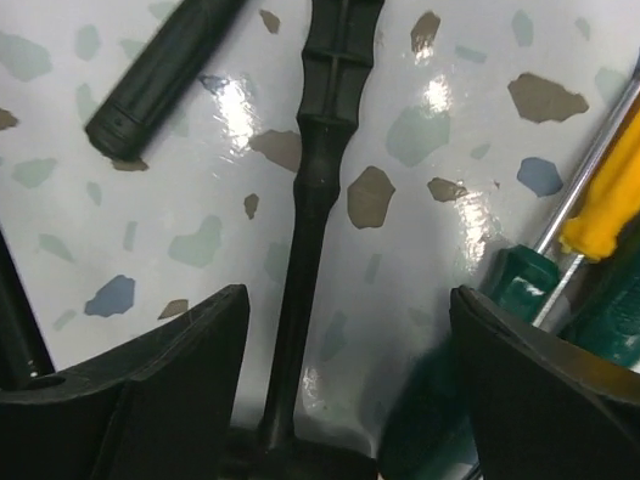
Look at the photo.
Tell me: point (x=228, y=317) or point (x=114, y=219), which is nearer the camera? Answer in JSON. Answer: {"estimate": "point (x=228, y=317)"}
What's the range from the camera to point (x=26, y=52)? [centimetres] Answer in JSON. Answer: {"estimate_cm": 17.1}
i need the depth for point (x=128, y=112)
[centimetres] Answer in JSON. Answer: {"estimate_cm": 15.7}
